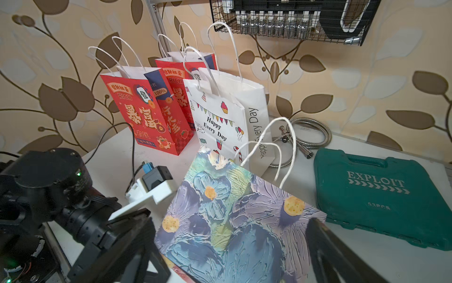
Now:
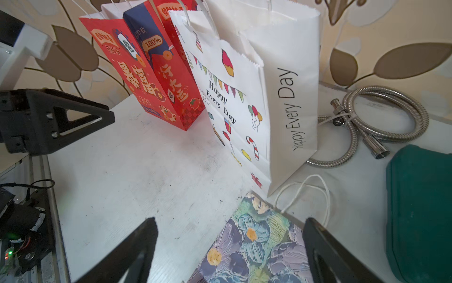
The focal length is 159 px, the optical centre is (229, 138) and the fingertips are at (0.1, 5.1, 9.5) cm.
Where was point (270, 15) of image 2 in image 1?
[242, 84]
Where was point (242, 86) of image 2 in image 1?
[232, 117]
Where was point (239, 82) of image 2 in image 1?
[230, 116]
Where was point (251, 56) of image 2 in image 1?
[237, 104]
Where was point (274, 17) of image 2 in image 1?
[244, 85]
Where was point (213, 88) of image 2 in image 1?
[210, 121]
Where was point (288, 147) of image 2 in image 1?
[257, 153]
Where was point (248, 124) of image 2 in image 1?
[235, 138]
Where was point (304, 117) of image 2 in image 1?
[264, 133]
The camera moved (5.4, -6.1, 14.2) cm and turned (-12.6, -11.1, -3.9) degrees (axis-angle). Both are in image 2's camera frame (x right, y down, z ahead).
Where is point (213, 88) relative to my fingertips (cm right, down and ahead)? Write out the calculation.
Same point in image 1: (210, 121)
Lens distortion: small
With the camera's turn undone = (210, 121) rotated by (12.6, 11.1, 3.9) degrees = (243, 84)
Disparity in x = 243 − 213 = 30 px
Pixels from centre = 243 − 229 = 14 px
Depth = (focal length × move right − pixels from centre × move ahead) / disparity = (159 × 5.4 − 14 × 14.2) / 30 = (858.6 − 198.8) / 30 = 659.8 / 30 = 22.0 cm
Right of the camera ≈ -2.2 cm
Down from the camera ≈ -6.5 cm
From the fingertips = (right, down, depth) − fingertips = (-2.2, -6.5, 22.0) − (0.1, 5.1, 9.5) = (-2.3, -11.6, 12.5) cm
Is that point where the fingertips would close? no
